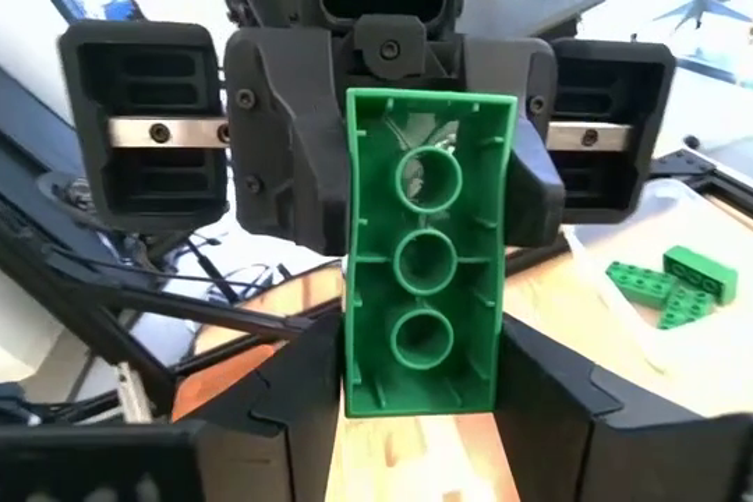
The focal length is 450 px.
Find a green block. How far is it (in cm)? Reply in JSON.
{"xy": [426, 264], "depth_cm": 10.2}
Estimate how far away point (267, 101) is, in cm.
12.5
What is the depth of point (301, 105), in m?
0.11
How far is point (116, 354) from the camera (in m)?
0.54
